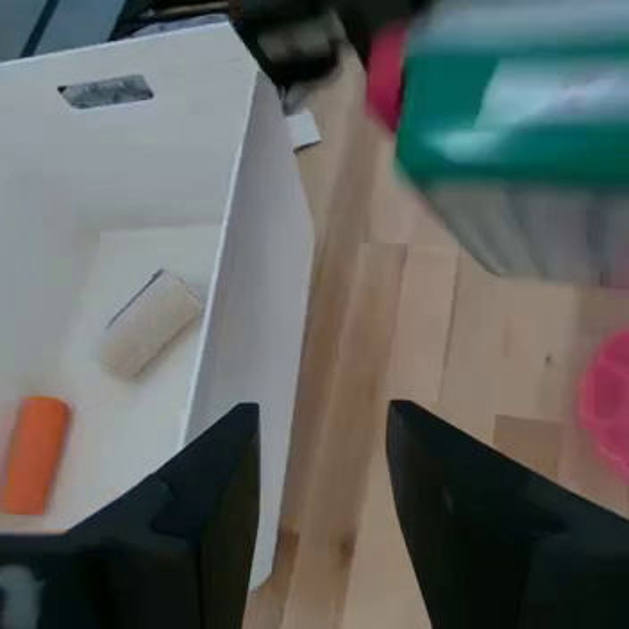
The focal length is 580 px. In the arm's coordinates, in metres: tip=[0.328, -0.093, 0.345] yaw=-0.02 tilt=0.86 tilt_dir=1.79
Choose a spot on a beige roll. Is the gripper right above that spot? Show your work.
Beige roll: pixel (150, 320)
Where the gripper would land: (422, 572)
Gap right in the picture ≈ -0.218 m
Gap up in the picture ≈ 0.218 m
Picture right, in the arm's axes = (cos(yaw), sin(yaw)) = (cos(-0.02), sin(-0.02)) = (1.000, -0.020)
Picture up, in the arm's axes = (-sin(yaw), cos(yaw)) = (0.020, 1.000)
Move = gap right · picture right + gap up · picture up = -0.218 · (1.000, -0.020) + 0.218 · (0.020, 1.000) = (-0.214, 0.222) m
Goal = tip + move = (0.328, -0.093) + (-0.214, 0.222) = (0.114, 0.129) m
Distance to move = √((-0.214)² + 0.222²) = 0.308 m
Lined up (within 0.02 m)? 0.308 ≥ 0.02, so no
